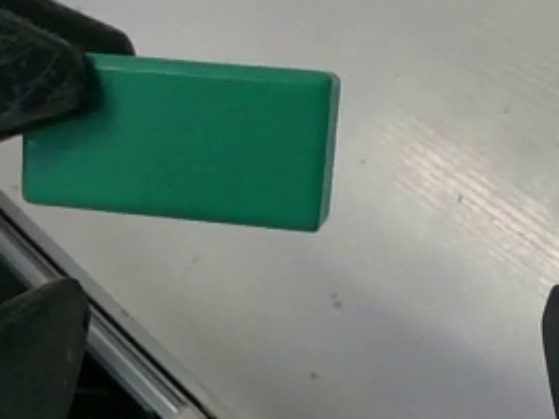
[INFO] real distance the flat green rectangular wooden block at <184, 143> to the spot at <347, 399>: 279 mm
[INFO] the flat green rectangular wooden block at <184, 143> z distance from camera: 154 mm
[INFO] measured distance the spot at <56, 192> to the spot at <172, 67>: 33 mm
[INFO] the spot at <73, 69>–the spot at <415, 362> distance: 286 mm
